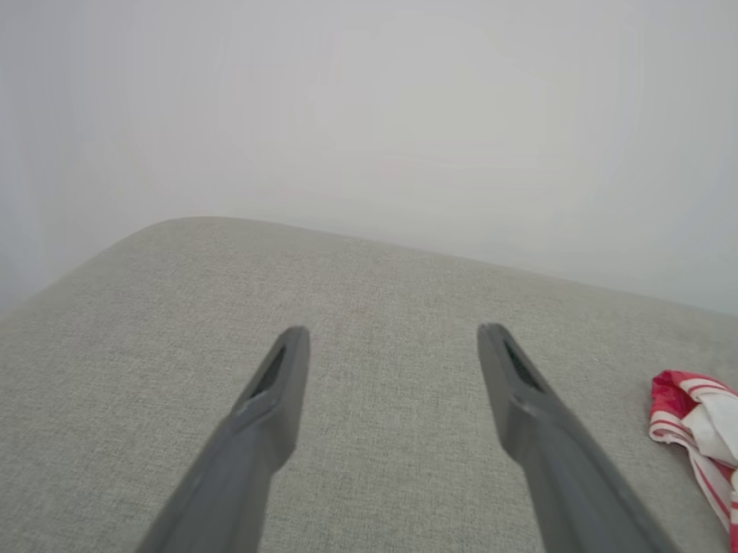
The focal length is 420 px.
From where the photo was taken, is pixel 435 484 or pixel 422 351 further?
pixel 422 351

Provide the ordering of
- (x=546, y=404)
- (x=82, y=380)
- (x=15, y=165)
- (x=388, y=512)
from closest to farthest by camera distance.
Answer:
(x=546, y=404)
(x=388, y=512)
(x=82, y=380)
(x=15, y=165)

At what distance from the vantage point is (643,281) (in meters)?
0.64

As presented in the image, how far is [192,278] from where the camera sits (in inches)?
14.94

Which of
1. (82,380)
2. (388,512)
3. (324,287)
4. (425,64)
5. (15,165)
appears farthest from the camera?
(15,165)

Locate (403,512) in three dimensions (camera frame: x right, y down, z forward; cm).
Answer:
(1.8, 11.6, 20.9)

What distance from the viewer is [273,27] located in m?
0.54

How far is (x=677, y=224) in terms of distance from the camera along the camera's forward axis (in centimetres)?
58.5

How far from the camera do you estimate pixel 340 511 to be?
0.21 metres

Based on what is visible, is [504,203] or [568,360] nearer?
[568,360]

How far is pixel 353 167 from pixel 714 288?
589mm

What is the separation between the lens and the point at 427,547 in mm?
197

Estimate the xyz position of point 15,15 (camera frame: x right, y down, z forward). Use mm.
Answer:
(-483, -356, 584)

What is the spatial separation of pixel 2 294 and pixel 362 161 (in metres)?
0.69

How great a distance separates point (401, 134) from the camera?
578 millimetres

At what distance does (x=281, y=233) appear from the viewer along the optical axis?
482mm

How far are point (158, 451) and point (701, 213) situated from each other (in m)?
0.70

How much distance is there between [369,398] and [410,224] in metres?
0.41

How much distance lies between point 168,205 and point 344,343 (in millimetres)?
513

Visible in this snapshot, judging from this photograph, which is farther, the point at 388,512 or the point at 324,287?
the point at 324,287

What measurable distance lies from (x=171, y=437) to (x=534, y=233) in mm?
545

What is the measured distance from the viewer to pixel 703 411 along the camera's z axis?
0.25 metres

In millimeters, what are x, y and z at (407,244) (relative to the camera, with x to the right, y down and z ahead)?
(61, -51, 656)
